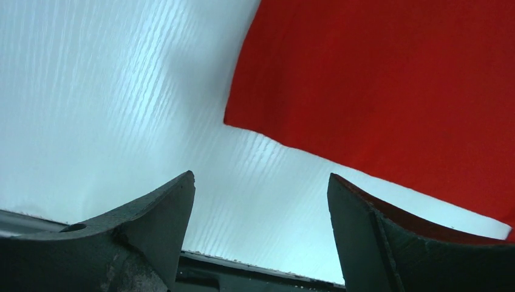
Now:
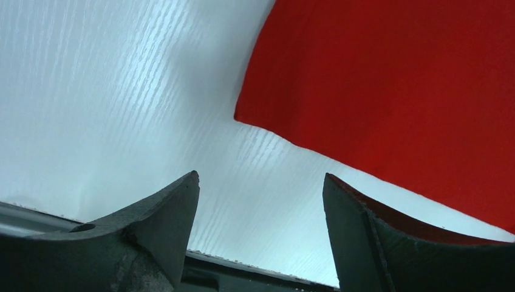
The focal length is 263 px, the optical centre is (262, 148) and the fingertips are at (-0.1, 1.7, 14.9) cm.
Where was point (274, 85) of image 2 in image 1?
[260, 89]
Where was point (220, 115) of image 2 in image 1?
[211, 120]
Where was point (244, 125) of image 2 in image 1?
[234, 128]
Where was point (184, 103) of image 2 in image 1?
[177, 110]
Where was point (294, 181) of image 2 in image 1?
[286, 180]
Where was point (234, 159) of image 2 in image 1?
[227, 161]
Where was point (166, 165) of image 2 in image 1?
[163, 170]
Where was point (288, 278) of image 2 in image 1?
[287, 275]
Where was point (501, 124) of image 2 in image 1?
[483, 117]
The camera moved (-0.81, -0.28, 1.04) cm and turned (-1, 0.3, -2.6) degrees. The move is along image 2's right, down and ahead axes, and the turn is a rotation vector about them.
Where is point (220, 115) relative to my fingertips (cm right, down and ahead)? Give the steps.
Same point in image 1: (211, 120)
Lens distortion: small
Without the rotation = (211, 120) rotated by (1, -0.3, 2.6) degrees = (211, 113)
Shift in x = 211 - 220 = -9 px, too small to triangulate
Estimated depth ≈ 18.0 cm
Right of the camera = (x - centre x) * depth / focal length = (220 - 262) * 18.0 / 263 = -2.9 cm
Down from the camera = (y - centre y) * depth / focal length = (115 - 148) * 18.0 / 263 = -2.3 cm
From the fingertips = (right, down, depth) - fingertips = (-2.9, -2.3, 18.0) - (-0.1, 1.7, 14.9) = (-2.8, -4.0, 3.1) cm
Between the fingers? no
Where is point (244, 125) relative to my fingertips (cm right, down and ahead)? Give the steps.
Same point in image 1: (234, 128)
Lens distortion: small
Without the rotation = (234, 128) rotated by (1, -0.3, 2.6) degrees = (234, 122)
Shift in x = 234 - 244 = -10 px
Pixels from centre = 234 - 262 = -28 px
Depth = (focal length * move right - pixels from centre * move ahead) / shift = (263 * (-0.81) - (-28) * 1.04) / (-10) = (-213.03 - (-29.12)) / (-10) = -183.91 / (-10) = 18.4 cm
Right of the camera = (x - centre x) * depth / focal length = (244 - 262) * 18.4 / 263 = -1.3 cm
Down from the camera = (y - centre y) * depth / focal length = (125 - 148) * 18.4 / 263 = -1.6 cm
From the fingertips = (right, down, depth) - fingertips = (-1.3, -1.6, 18.4) - (-0.1, 1.7, 14.9) = (-1.2, -3.3, 3.5) cm
Between the fingers? no
